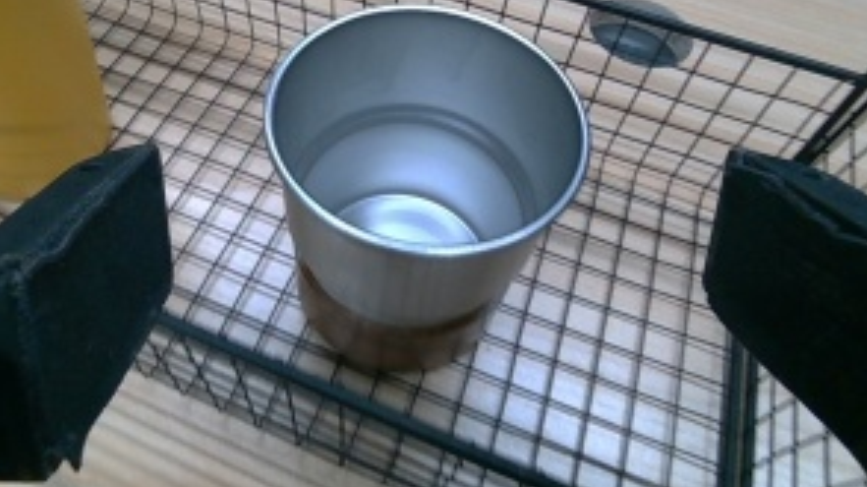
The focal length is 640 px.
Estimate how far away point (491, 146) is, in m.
0.202
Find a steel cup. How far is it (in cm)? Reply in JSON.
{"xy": [429, 205], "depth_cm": 22.7}
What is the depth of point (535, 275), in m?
0.225
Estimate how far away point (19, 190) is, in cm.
22.8
